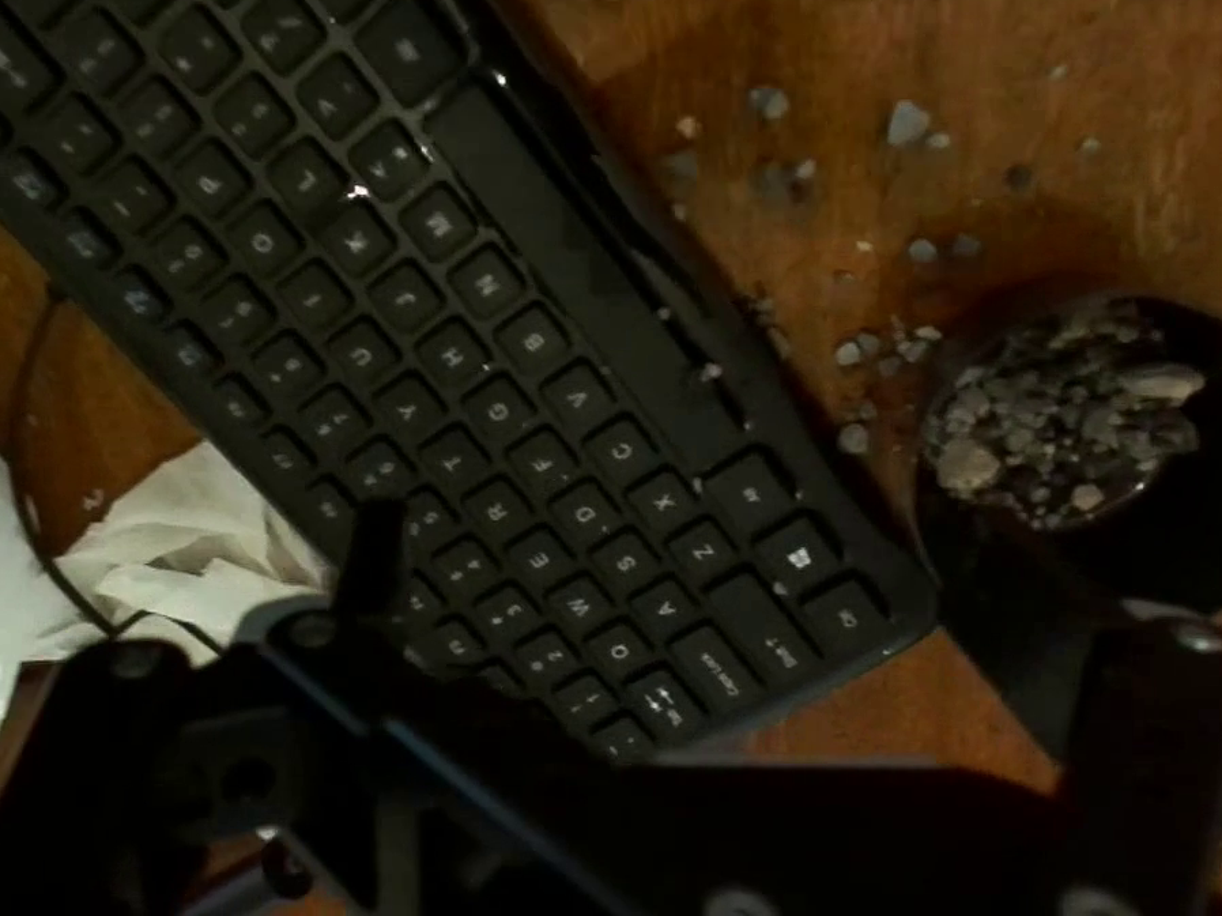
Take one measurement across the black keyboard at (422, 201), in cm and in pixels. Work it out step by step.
Physical size ≈ 13.3 cm
Edges: (190, 417), (557, 76)
Size in the image = √((557 − 190)² + (417 − 76)²) = 501 px
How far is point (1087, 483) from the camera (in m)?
0.262
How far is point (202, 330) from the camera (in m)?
0.265
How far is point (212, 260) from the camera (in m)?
0.254
